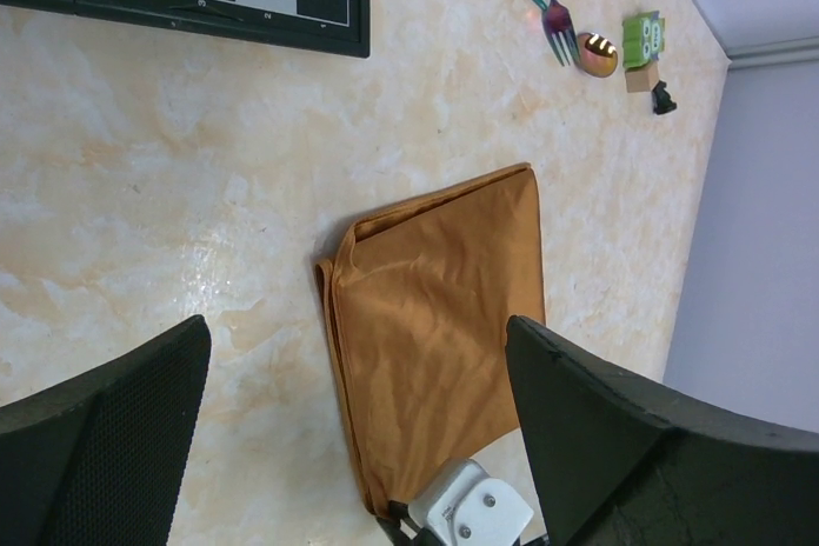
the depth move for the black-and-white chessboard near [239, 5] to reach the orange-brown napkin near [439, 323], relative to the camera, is farther
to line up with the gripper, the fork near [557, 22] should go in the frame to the left.
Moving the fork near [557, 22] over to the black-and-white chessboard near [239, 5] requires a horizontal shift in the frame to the left.
